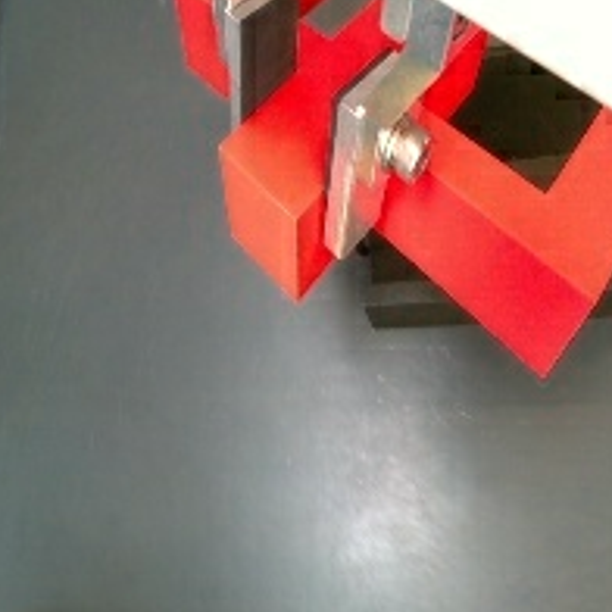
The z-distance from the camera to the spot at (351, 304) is 10.0 inches.
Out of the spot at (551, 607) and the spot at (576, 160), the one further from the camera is the spot at (551, 607).
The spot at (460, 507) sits 9.0 inches from the camera.
